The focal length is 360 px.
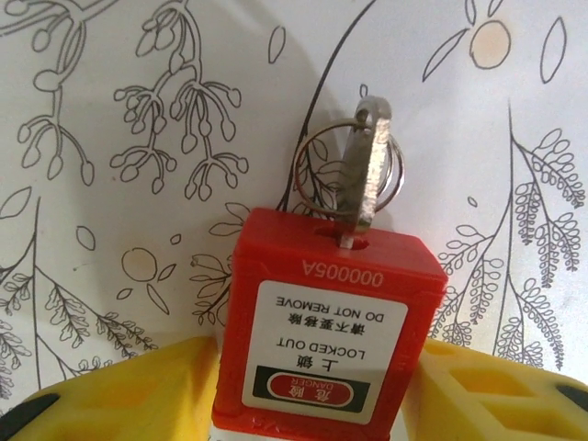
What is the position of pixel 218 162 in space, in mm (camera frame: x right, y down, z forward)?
(-17, -13, 78)

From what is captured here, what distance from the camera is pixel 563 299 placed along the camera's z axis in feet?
0.28

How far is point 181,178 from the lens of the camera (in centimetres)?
7.9

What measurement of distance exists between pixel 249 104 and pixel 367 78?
0.080 feet

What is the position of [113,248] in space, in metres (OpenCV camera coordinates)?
(-0.044, 0.007, 0.085)

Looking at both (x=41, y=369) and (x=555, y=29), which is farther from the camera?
(x=41, y=369)

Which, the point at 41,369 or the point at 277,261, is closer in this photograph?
the point at 277,261

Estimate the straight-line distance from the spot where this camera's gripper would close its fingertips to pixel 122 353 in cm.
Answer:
4.8

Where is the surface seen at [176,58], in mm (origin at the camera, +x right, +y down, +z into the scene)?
(-24, -33, 72)

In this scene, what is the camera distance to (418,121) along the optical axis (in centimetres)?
7.4

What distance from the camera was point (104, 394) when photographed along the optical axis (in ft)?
0.23

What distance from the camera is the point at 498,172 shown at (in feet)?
0.25

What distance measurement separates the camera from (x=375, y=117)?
0.06 m

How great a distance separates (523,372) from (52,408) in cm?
8.6

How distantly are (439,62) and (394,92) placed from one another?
0.01 metres

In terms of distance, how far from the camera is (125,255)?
86 millimetres

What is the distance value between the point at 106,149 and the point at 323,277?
0.06 m

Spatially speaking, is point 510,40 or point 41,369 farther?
point 41,369

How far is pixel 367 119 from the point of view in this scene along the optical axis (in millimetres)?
67

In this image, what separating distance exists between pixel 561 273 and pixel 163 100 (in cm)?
9.9

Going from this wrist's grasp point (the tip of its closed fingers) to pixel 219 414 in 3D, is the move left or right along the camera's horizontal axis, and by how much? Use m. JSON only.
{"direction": "left", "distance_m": 0.019}

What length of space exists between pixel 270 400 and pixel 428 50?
0.08 metres

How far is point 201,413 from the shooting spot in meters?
0.08

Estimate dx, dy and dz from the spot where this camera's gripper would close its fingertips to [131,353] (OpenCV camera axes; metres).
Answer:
(-0.046, 0.001, 0.001)
